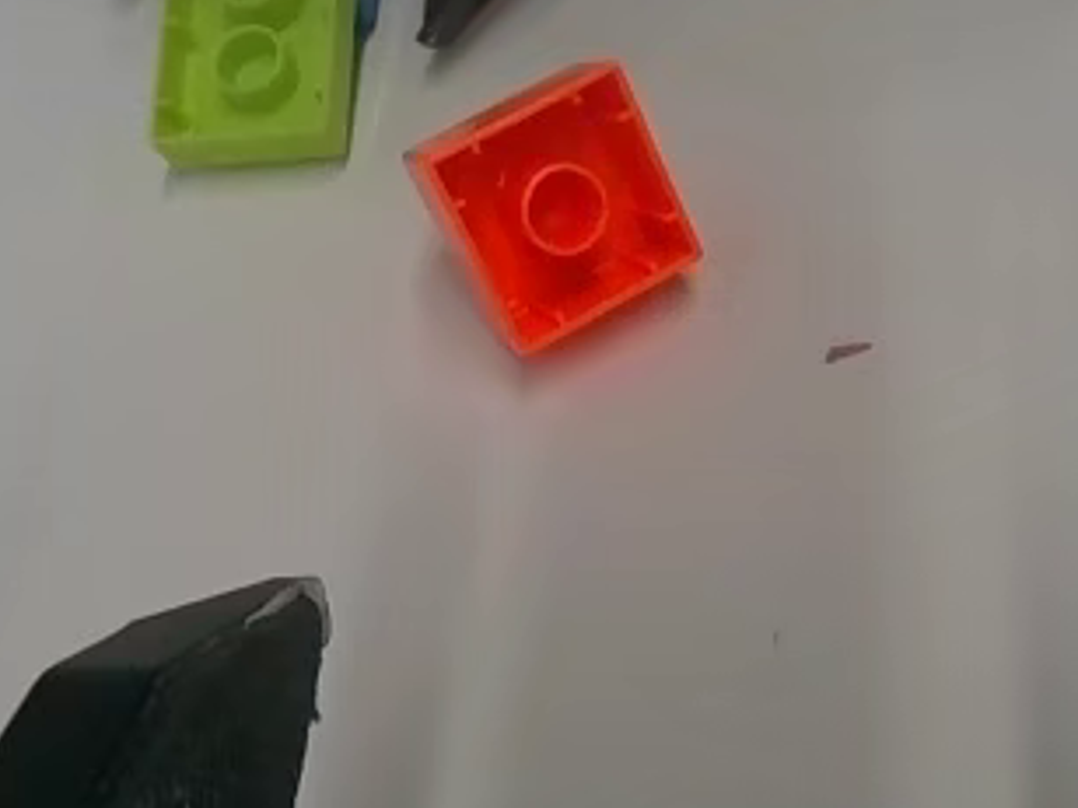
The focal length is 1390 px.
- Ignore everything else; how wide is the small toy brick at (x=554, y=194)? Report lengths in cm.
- 3.2 cm
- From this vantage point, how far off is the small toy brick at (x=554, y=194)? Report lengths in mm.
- 196 mm
